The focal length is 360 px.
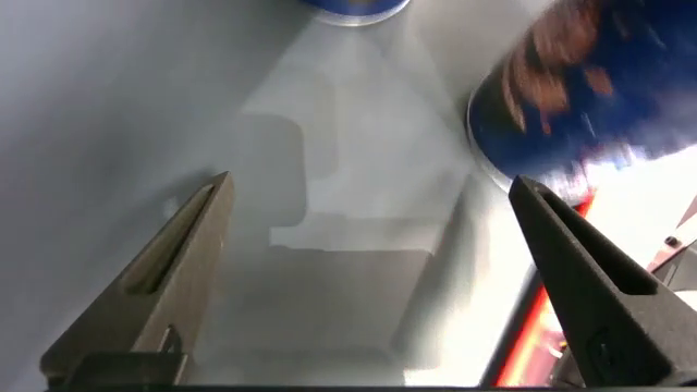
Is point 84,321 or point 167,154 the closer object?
point 84,321

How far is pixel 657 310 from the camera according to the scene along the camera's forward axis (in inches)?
2.92

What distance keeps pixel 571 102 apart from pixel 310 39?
11.1 cm

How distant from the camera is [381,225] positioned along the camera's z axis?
145 millimetres

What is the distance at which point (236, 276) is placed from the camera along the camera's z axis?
13.8 centimetres

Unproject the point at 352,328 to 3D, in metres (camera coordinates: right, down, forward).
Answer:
(0.002, 0.048, 0.135)

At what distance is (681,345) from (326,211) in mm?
108

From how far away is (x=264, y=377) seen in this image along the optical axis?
130 mm

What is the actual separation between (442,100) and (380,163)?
41mm

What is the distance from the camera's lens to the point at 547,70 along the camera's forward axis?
108 mm

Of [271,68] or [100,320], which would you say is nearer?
[100,320]

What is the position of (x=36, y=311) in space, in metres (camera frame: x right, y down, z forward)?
(-0.114, 0.040, 0.132)

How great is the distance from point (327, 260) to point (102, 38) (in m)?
0.14

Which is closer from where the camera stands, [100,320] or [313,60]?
[100,320]

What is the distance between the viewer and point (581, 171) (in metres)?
0.12

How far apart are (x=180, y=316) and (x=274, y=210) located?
6.5 centimetres

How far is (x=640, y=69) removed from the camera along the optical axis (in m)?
0.09

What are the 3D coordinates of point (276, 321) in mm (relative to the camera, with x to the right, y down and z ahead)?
(-26, 45, 135)

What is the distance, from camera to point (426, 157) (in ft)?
0.50

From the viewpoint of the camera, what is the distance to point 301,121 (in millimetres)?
154

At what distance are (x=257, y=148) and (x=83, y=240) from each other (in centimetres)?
7.6
